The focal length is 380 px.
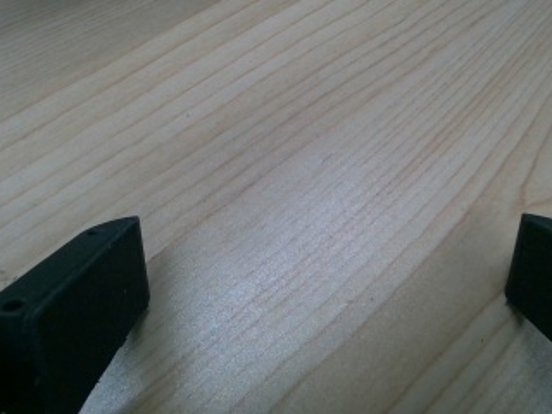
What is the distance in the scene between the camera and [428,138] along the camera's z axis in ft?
0.433

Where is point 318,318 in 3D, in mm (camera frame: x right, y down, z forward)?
(12, 31, 105)

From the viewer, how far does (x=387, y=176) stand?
0.125m

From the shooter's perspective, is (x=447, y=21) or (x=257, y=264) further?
(x=447, y=21)

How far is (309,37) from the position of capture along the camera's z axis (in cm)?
15.7

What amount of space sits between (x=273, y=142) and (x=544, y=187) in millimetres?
92

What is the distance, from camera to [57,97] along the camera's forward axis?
14.3cm

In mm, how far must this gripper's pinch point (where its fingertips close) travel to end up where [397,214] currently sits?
26

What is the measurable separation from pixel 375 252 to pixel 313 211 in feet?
0.075

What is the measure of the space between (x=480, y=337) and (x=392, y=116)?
7.8 centimetres

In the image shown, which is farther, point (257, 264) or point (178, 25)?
point (178, 25)

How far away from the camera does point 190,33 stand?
6.25 inches

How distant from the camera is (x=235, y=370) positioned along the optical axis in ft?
0.325

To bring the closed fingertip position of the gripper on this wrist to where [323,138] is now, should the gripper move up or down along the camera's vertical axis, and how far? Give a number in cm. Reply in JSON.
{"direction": "up", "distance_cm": 3.2}

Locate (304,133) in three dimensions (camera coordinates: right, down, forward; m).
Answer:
(0.010, -0.026, 0.133)

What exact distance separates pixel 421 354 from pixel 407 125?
79 mm

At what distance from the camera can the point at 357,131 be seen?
0.432ft

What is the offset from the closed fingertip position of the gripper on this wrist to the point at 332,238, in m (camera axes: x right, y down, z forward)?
(0.004, 0.002, 0.001)

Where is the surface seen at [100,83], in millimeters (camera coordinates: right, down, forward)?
(-67, -48, 146)

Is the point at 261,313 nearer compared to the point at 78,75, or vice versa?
the point at 261,313

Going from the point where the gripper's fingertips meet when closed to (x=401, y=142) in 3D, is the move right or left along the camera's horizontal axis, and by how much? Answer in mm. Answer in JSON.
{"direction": "right", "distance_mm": 31}

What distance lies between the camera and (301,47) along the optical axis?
0.504 feet

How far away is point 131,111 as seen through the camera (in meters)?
0.139

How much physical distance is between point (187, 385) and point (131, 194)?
0.060 m

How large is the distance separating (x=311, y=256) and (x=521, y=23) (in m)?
0.143
